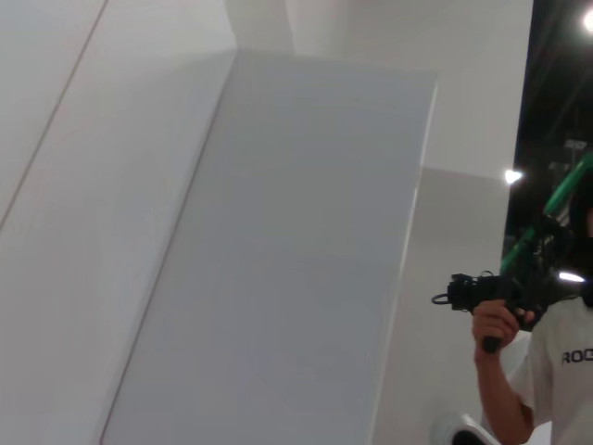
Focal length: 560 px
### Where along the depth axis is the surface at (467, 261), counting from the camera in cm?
189.7

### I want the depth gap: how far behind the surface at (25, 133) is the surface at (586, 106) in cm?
334.8

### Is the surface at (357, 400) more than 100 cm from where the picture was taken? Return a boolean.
false

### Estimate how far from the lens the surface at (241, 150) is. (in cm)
100.6

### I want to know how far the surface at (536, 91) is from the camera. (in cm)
405.1

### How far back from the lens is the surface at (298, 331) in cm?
86.4

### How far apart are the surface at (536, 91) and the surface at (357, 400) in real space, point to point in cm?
382.3

